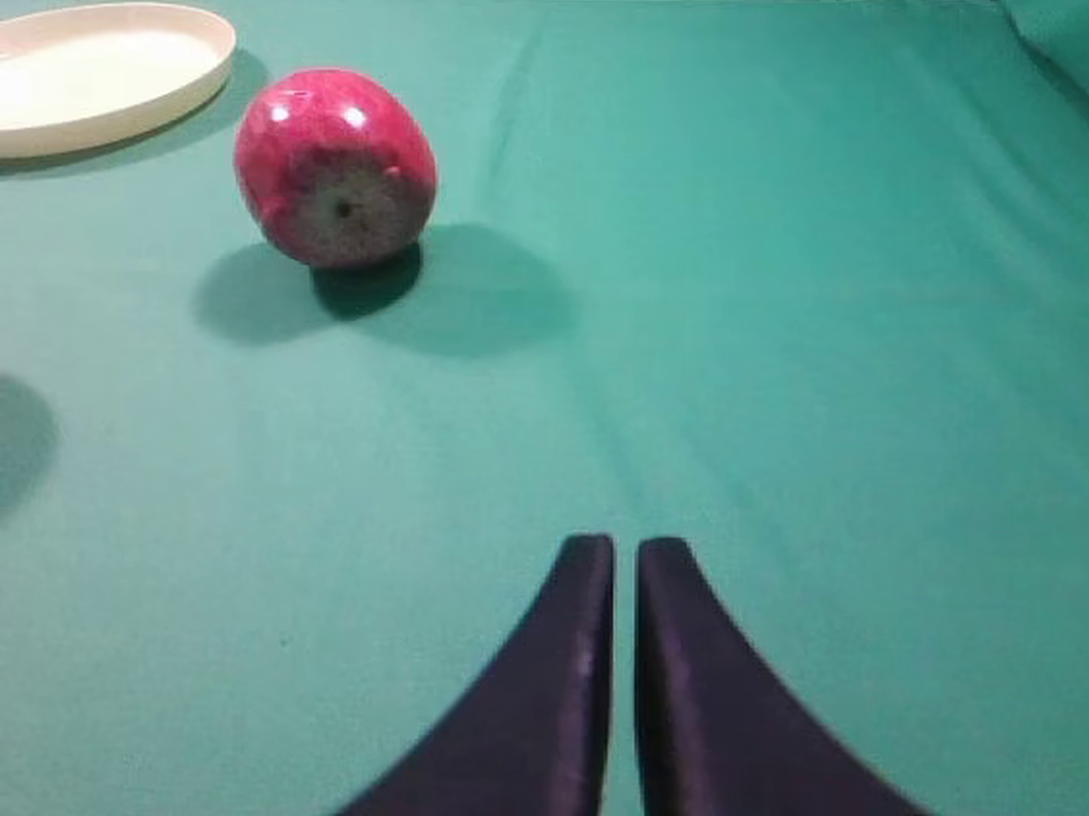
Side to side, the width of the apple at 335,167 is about 7.4 cm.
